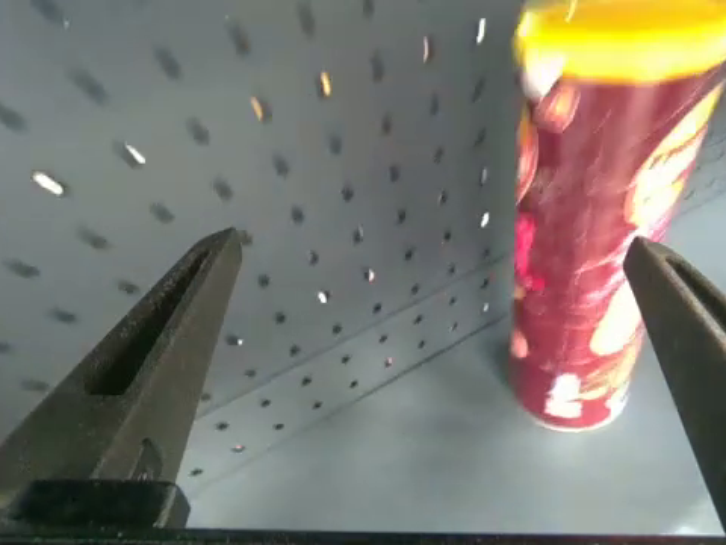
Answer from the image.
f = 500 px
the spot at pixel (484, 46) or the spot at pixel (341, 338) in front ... spot at pixel (484, 46)
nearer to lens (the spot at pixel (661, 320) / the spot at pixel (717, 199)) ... spot at pixel (661, 320)
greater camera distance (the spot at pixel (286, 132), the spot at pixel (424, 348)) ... spot at pixel (424, 348)
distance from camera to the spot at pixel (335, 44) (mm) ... 184
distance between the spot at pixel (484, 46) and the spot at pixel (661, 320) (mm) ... 156
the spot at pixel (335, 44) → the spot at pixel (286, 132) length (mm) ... 37
